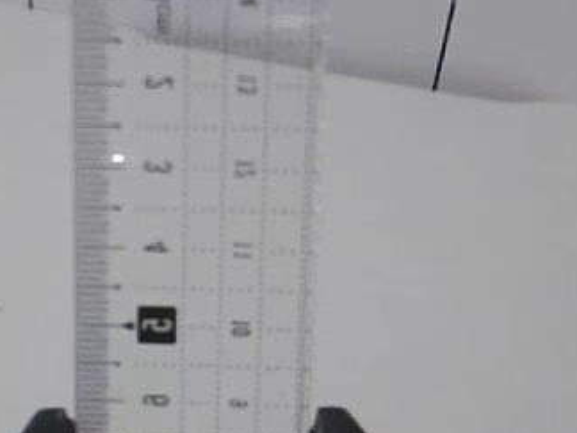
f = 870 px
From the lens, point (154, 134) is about 107 millimeters away.
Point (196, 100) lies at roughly 108 millimeters from the camera.
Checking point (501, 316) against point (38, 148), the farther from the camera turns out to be point (38, 148).
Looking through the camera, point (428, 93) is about 759 millimeters away.
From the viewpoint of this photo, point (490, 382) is 456 millimeters away.
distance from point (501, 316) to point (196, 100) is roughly 425 millimeters
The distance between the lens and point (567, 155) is 682 millimeters.
